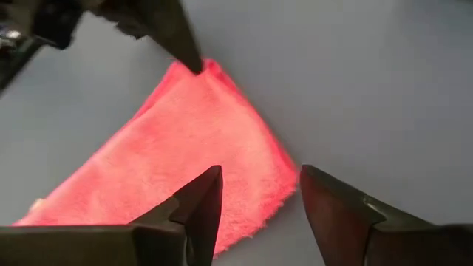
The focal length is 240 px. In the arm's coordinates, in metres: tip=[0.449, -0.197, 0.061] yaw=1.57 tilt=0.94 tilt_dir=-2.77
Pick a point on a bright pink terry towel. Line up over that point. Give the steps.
Bright pink terry towel: pixel (196, 128)
Where the gripper would land: (289, 199)
Offset right in the image ≈ -0.068 m
Offset up in the image ≈ 0.063 m
Image right, in the arm's axes = (cos(yaw), sin(yaw)) = (cos(1.57), sin(1.57)) = (0.001, 1.000)
Image up, in the arm's axes = (-sin(yaw), cos(yaw)) = (-1.000, 0.001)
Move = offset right × image right + offset up × image up = -0.068 × (0.001, 1.000) + 0.063 × (-1.000, 0.001) = (-0.063, -0.068) m
Target = tip + move = (0.449, -0.197) + (-0.063, -0.068) = (0.386, -0.265) m
Distance to move = √((-0.063)² + (-0.068)²) = 0.093 m
Lined up before the move (within 0.02 m)? 0.093 ≥ 0.02, so no
